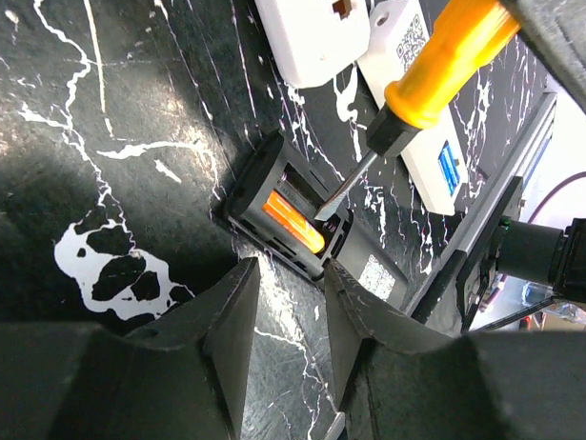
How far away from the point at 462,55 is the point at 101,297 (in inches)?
4.73

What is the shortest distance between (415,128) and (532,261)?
1.153 ft

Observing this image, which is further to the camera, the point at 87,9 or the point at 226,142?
the point at 226,142

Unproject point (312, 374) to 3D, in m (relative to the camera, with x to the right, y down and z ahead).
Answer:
(0.011, 0.086, 0.205)

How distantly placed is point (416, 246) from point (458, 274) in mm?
118

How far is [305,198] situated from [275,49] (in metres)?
0.058

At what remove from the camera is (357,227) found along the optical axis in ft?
0.593

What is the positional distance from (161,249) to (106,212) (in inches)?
0.86

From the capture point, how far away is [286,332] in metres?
0.181

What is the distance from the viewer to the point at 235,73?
0.424 ft

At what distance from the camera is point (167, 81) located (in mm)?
112

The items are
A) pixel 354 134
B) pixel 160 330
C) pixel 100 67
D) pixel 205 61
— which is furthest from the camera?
pixel 354 134

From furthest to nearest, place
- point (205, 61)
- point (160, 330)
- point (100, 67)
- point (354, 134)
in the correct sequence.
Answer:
point (354, 134), point (205, 61), point (100, 67), point (160, 330)

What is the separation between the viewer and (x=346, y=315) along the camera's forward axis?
10.1 centimetres

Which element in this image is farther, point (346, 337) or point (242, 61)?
point (242, 61)

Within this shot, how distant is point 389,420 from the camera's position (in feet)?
0.215

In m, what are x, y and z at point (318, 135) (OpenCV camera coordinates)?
(0.012, -0.038, 0.169)

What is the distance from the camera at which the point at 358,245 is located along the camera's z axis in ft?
0.605

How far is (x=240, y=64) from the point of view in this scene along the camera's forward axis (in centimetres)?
13.0

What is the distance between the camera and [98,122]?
0.100m

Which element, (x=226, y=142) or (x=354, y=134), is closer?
(x=226, y=142)

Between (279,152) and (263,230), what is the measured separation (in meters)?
0.029

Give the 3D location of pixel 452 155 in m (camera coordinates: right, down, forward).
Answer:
(0.105, -0.042, 0.243)
